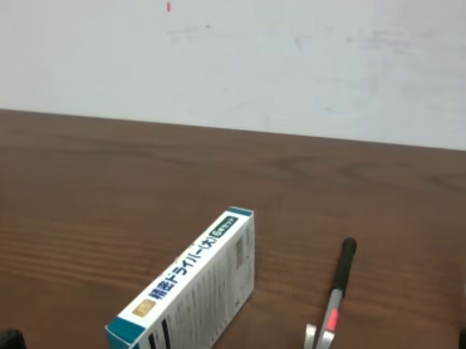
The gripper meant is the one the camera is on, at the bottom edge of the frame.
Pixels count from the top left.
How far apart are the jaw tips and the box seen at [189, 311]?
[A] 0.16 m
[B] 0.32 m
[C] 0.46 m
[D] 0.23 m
A
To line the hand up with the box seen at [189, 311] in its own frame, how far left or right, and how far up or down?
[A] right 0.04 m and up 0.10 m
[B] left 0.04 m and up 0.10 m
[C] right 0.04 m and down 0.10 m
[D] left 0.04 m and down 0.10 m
D
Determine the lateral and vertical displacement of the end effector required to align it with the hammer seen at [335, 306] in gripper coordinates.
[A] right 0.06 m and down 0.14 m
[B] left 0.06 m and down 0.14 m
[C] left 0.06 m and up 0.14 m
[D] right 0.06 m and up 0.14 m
A
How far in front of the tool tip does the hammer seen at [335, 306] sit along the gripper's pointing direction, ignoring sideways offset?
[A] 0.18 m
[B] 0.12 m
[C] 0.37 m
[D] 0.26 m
A
